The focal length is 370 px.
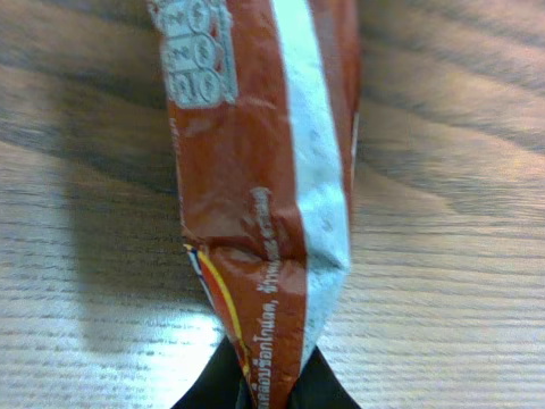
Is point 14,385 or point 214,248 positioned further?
point 14,385

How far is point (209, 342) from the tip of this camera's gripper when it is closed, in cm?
1.8

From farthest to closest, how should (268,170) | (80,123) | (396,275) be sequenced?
(396,275), (80,123), (268,170)

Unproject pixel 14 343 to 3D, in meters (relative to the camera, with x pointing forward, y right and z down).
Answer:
(0.094, -0.068, 0.036)

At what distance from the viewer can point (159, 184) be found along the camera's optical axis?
9.1 centimetres

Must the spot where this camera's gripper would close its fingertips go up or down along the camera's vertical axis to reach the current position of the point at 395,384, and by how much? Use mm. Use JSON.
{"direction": "down", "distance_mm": 25}

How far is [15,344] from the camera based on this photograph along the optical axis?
0.308 ft

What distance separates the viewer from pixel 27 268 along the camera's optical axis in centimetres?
9.0

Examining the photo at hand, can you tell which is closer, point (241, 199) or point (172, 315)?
point (241, 199)

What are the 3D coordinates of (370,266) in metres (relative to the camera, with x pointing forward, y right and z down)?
(0.108, 0.029, 0.018)

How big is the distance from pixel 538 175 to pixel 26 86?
13.9 centimetres

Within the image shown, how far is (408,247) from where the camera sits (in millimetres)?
109

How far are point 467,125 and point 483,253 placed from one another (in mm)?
40

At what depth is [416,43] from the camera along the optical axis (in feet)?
0.309

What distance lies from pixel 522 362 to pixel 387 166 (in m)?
0.090

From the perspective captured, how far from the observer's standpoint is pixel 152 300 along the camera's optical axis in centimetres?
9.8

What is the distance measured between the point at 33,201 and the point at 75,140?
18mm

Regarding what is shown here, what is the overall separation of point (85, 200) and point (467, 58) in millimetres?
104

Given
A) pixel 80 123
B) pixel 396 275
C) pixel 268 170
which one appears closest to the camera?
pixel 268 170

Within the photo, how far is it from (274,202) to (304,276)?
0.047 ft

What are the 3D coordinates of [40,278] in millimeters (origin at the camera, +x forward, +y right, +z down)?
(91, -59, 19)

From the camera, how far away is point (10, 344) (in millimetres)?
94

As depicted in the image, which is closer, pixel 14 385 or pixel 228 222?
pixel 228 222

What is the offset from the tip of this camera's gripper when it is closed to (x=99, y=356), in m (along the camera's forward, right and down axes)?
(0.004, -0.044, 0.008)

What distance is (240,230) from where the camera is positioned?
0.065 m

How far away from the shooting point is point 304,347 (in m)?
0.066

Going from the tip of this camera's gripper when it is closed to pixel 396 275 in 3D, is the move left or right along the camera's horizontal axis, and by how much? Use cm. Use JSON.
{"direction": "right", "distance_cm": 4.0}
